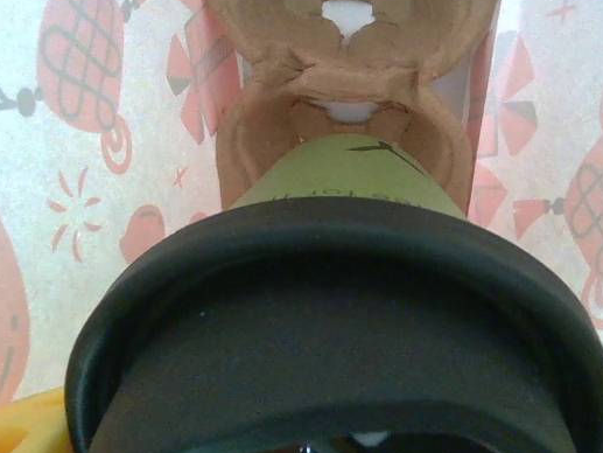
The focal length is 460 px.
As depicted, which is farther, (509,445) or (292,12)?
(292,12)

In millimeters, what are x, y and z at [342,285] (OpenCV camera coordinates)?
(5, 8, 60)

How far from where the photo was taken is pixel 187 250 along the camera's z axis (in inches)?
2.40

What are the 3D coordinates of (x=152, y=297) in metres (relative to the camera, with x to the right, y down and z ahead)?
(-0.021, 0.010, 0.066)

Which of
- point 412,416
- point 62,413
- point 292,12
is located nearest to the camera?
point 412,416

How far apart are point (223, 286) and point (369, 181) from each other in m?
0.046

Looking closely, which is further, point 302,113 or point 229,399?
point 302,113

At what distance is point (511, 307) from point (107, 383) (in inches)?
2.42

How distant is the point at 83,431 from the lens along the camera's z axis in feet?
0.241

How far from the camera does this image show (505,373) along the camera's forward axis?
55 millimetres

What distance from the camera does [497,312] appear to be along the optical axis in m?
0.063

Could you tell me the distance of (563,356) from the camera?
0.062m

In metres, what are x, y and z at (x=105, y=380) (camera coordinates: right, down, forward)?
(-0.030, 0.024, 0.072)

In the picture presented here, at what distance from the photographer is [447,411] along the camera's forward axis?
1.93 inches

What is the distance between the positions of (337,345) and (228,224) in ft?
0.071

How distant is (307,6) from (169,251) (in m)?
0.153

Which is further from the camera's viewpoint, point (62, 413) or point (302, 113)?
point (302, 113)

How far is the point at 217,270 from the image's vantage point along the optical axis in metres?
0.064

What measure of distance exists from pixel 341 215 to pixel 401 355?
0.018 meters

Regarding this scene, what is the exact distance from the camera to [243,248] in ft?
0.194

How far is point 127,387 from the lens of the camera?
2.49 inches

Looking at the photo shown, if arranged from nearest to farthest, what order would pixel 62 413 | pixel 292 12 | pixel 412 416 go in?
pixel 412 416, pixel 62 413, pixel 292 12
